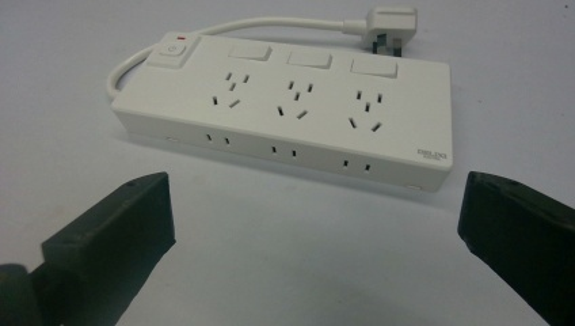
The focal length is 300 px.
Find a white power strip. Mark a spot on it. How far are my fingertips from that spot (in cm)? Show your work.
Where the fingertips would meet: pixel (310, 179), depth ~ 11.2 cm
White power strip: pixel (342, 112), depth ~ 17.9 cm
Ahead = object depth - fingertip depth = 17.9 - 11.2 = 6.7 cm
Right of the fingertips ~ 2.5 cm
Down from the fingertips ~ -3.7 cm
Total distance = sqrt(ahead**2 + right**2 + down**2) = sqrt(6.7**2 + 2.5**2 + (-3.7)**2) = 8.1 cm
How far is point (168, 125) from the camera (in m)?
0.192
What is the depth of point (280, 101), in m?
0.187
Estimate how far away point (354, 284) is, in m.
0.149
